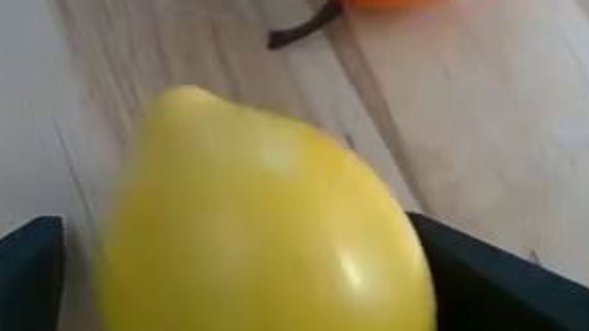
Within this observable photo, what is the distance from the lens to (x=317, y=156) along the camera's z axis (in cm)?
8.8

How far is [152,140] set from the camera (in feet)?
0.298

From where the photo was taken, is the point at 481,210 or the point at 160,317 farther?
the point at 481,210

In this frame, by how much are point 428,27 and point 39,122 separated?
74mm

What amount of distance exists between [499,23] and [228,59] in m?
0.051

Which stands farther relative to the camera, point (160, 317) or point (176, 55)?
point (176, 55)

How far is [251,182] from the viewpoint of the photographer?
0.083 meters

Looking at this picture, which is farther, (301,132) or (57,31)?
(57,31)

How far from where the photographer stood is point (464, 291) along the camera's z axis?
9.0cm

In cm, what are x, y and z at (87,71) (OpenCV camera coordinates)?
(-3.8, -1.7, 11.4)

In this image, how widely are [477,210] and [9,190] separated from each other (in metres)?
0.082

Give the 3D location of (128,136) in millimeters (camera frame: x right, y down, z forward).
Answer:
(-30, -5, 113)

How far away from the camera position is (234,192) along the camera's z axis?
0.082m

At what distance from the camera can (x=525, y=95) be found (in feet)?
0.418

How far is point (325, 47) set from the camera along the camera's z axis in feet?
0.402

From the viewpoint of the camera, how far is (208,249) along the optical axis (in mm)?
80

